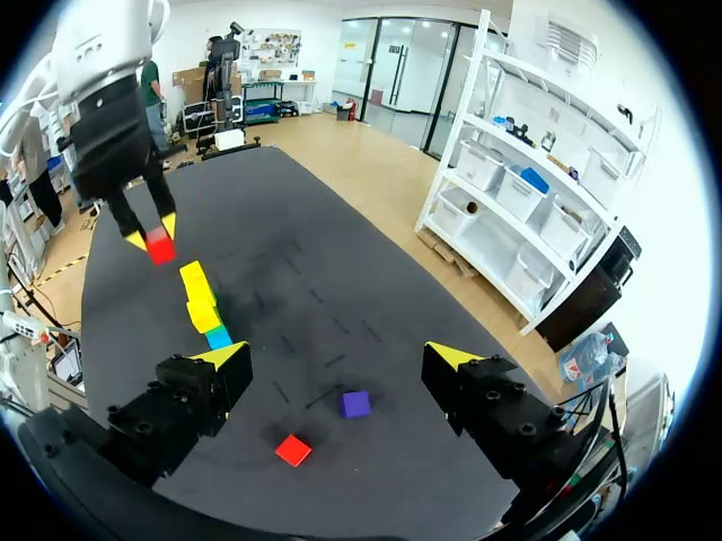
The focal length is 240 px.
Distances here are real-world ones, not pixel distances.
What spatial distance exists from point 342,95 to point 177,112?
8.945 ft

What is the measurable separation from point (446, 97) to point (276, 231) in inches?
124.56

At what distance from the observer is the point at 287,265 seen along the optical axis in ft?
1.379

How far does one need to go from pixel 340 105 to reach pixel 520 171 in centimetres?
348.4

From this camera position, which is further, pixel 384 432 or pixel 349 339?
pixel 349 339

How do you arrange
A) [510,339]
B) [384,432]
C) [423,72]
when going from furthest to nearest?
[423,72] > [510,339] > [384,432]

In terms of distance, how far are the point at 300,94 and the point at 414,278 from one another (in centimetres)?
395.0

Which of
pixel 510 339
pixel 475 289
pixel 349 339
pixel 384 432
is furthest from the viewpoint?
pixel 475 289

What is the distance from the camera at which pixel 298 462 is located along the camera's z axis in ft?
0.622

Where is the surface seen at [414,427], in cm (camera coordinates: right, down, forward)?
(9.3, 22.4, 25.7)

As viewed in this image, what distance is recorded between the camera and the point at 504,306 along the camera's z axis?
1359mm

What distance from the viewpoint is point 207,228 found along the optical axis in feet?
1.486

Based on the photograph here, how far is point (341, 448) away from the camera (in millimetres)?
230

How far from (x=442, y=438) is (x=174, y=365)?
1.117 ft

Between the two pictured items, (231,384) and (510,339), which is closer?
(231,384)

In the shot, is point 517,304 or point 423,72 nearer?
point 517,304

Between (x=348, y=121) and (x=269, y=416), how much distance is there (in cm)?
422.0

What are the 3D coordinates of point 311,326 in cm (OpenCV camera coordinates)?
(-5.0, 9.6, 34.7)

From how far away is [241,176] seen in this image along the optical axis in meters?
0.614

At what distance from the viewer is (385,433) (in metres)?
0.250

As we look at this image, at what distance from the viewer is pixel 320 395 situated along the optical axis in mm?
277

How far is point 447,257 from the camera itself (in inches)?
61.37

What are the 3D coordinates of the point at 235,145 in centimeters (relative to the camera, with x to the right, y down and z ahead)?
(-110.1, -116.6, 199.6)
